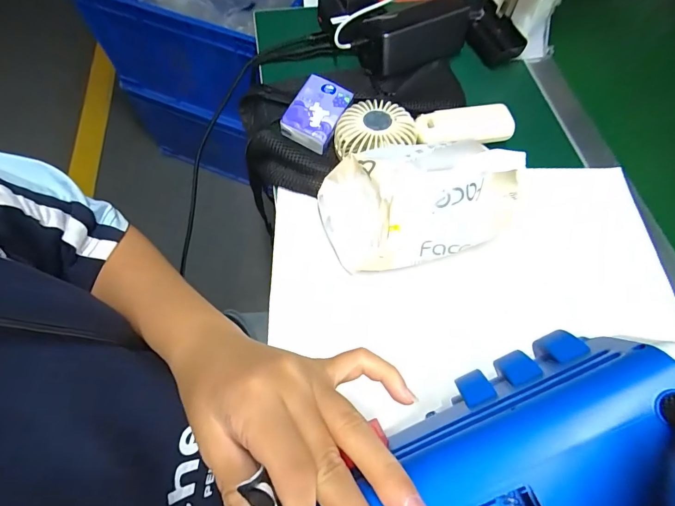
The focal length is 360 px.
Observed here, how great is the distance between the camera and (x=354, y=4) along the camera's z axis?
1.556 ft

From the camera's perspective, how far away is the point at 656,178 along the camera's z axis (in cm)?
101.5

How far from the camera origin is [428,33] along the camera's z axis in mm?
450

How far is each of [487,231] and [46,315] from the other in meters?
0.318

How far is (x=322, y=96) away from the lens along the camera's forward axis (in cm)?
40.0

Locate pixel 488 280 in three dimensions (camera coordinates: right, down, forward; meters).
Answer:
(0.158, 0.029, 0.378)

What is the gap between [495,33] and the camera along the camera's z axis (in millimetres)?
525

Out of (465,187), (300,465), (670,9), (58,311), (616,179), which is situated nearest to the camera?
(300,465)

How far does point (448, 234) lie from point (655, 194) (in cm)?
110.7

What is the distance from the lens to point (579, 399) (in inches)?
5.57

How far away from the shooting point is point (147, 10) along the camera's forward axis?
81.8cm

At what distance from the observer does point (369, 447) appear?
0.489 feet

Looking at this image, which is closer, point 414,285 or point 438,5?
point 414,285

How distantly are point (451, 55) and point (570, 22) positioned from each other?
52.4 cm

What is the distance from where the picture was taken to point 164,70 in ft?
3.179

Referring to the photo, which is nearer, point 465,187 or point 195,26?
point 465,187

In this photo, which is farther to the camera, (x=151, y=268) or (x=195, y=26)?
(x=195, y=26)

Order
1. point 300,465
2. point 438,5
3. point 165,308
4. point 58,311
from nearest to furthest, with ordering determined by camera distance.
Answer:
point 300,465 → point 58,311 → point 165,308 → point 438,5

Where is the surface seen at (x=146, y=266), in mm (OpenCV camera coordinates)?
(-148, 10, 279)

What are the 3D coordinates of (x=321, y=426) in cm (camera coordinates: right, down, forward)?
(-0.7, 7.6, 15.7)

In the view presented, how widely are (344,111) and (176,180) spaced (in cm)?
118.0

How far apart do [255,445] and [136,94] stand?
49.02 inches

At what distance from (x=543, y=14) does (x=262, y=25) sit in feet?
1.265
